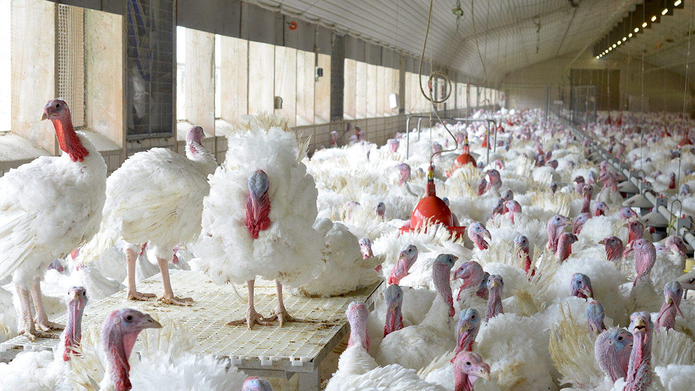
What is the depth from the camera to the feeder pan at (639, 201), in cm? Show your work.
Opposite edges: (622, 203), (653, 205)
Physical span across the view ≈ 37.2 cm
Span in the image = √((653 − 622)² + (205 − 203)²) = 31 px
Focal length ≈ 670 px
Distance = focal length × physical span / span in the image = 670 × 37.2 / 31 = 804.0 cm
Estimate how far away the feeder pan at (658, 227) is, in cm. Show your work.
Opposite edges: (649, 212), (664, 237)
Physical span across the view ≈ 31.5 cm
Span in the image = √((664 − 649)² + (237 − 212)²) = 29 px
Distance = focal length × physical span / span in the image = 670 × 31.5 / 29 = 727.8 cm
